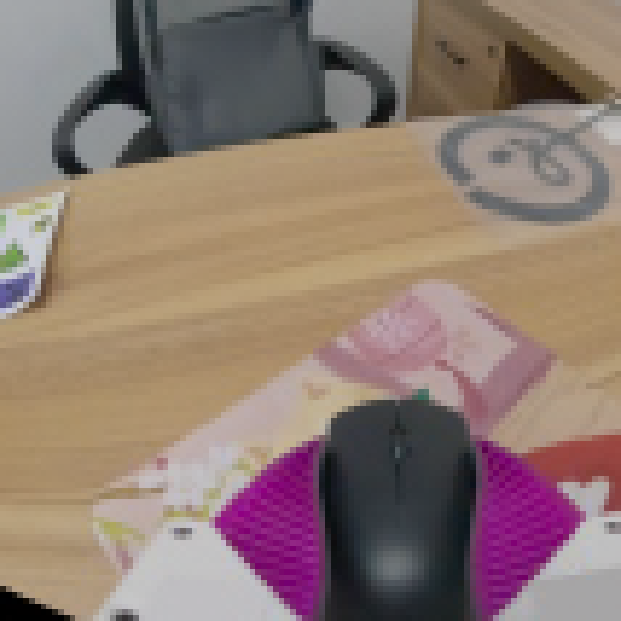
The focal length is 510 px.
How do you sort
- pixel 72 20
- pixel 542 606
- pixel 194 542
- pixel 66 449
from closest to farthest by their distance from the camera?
pixel 542 606 < pixel 194 542 < pixel 66 449 < pixel 72 20

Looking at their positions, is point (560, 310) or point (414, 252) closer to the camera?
point (560, 310)

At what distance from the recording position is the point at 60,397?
26.9cm

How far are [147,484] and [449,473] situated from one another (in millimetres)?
166

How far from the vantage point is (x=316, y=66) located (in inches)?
34.77

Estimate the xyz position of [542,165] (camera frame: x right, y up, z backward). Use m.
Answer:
(0.202, 0.126, -0.400)

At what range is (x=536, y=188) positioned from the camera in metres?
0.379

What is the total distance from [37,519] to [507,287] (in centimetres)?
31.6

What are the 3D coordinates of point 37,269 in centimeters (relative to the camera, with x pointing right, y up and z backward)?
(-20.1, 2.3, -33.0)

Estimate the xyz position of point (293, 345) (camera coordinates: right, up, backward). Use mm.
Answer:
(-10, -20, -291)

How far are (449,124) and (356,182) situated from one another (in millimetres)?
135

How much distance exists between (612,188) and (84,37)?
144.8 cm

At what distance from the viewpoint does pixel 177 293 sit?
1.047ft

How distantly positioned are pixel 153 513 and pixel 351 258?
202mm

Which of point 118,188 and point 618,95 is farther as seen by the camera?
point 618,95

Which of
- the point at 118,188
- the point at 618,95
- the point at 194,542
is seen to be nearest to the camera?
the point at 194,542

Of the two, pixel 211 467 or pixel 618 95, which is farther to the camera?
pixel 618 95

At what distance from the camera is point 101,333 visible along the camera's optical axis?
0.300 m

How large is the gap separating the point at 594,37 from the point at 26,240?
869 millimetres

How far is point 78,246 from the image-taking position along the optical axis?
1.159ft

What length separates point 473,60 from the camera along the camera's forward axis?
873mm

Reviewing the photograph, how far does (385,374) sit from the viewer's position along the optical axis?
10.66 inches

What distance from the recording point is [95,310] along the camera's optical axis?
0.312 m
